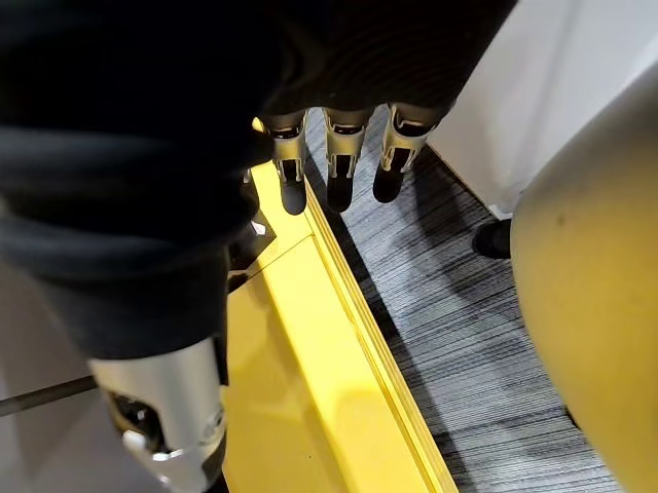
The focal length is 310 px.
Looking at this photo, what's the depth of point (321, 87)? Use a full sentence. Point (321, 87) is at a depth of 68 millimetres.
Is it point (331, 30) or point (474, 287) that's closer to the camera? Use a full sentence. Measured from the camera, the closer of point (331, 30) and point (474, 287) is point (331, 30).
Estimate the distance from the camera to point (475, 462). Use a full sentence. Point (475, 462) has a depth from the camera of 556 millimetres.
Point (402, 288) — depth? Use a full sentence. The distance between the camera and point (402, 288) comes out to 607 millimetres.
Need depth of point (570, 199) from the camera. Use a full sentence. Point (570, 199) lies at roughly 98 millimetres from the camera.
